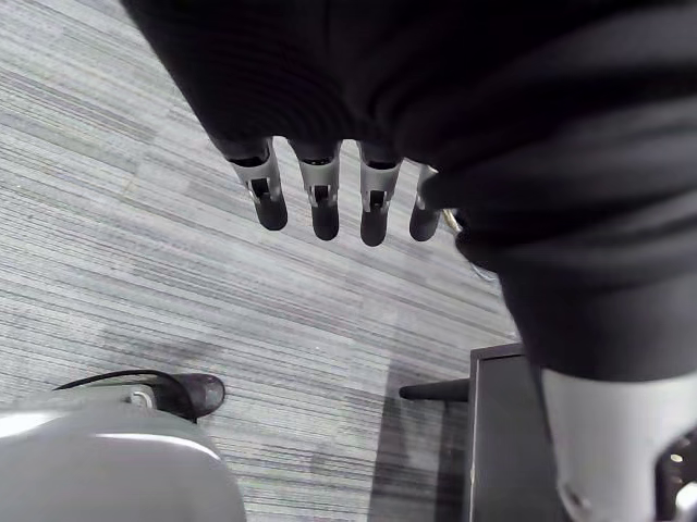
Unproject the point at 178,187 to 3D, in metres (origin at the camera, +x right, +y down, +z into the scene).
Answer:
(-0.335, -0.159, 0.606)

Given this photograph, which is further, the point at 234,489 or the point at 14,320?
the point at 14,320

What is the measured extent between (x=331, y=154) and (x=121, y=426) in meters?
0.094

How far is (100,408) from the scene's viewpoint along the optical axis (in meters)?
0.078

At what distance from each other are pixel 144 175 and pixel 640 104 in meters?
0.707

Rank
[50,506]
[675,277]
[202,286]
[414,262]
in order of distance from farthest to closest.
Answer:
1. [414,262]
2. [202,286]
3. [50,506]
4. [675,277]

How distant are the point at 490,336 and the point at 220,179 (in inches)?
27.90

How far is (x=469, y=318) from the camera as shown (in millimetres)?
802

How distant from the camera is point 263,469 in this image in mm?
529

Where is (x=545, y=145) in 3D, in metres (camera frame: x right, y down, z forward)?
(0.024, -0.016, 0.042)

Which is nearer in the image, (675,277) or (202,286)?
(675,277)

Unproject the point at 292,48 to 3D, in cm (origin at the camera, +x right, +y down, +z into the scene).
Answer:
(-1.2, -4.0, 5.7)

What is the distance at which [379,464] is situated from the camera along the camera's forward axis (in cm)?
61.3

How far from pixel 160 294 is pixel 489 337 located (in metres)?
0.713

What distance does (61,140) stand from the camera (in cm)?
54.4

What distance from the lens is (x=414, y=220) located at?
14.4 centimetres

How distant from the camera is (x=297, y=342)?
0.613m

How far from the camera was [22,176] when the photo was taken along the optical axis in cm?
50.5

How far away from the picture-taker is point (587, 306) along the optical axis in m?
0.046

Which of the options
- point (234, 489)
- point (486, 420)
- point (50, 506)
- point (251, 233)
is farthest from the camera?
point (251, 233)

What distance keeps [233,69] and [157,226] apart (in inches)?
23.74

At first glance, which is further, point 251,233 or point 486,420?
point 251,233

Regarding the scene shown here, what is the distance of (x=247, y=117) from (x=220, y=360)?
54.4cm
